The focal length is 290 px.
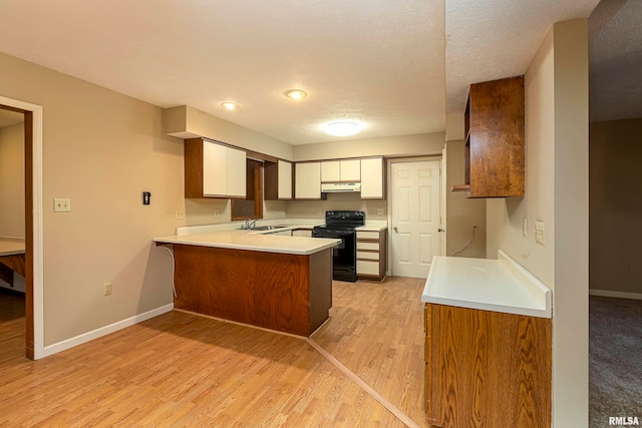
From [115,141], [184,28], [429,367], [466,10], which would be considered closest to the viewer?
[466,10]

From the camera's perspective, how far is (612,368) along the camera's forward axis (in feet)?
7.22

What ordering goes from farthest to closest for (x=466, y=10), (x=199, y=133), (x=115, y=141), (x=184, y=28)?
(x=199, y=133) > (x=115, y=141) > (x=184, y=28) > (x=466, y=10)

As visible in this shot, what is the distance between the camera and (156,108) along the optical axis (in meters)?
3.24

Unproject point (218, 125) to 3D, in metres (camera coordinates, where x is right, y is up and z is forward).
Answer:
(-1.28, 1.10, 3.65)

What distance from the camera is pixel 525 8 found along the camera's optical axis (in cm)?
125

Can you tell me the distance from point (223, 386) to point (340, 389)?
79 cm

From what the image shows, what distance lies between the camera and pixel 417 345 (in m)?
2.55

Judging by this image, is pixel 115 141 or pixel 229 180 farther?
pixel 229 180

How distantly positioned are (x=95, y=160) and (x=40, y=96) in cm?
60

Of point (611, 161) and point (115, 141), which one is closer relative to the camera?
point (115, 141)

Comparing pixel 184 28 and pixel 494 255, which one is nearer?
pixel 184 28

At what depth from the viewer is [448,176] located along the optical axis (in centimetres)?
357

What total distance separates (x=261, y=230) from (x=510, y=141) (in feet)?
11.9

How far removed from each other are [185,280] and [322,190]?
8.66ft

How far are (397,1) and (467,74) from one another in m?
0.63

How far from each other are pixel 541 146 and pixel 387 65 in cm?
130

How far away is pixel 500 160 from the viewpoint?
1797mm

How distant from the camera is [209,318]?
320 cm

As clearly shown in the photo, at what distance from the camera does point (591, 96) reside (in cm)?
302

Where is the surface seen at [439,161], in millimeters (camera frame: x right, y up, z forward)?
(1889, 829, 4672)

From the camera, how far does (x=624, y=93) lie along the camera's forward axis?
290 cm

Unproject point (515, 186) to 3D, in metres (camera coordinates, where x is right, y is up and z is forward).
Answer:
(1.16, 0.16, 1.76)
